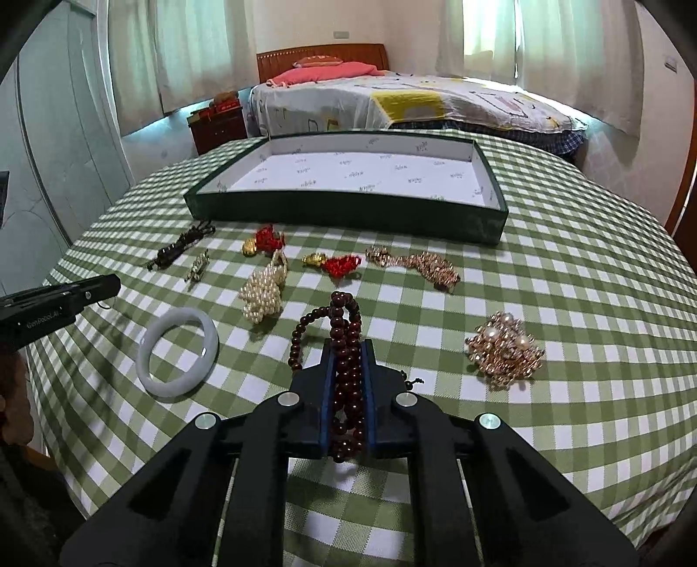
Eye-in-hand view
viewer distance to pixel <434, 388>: 12.8 cm
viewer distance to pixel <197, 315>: 16.6 cm
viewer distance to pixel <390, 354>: 14.6 cm
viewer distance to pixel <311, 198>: 22.0 cm
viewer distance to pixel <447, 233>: 21.0 cm
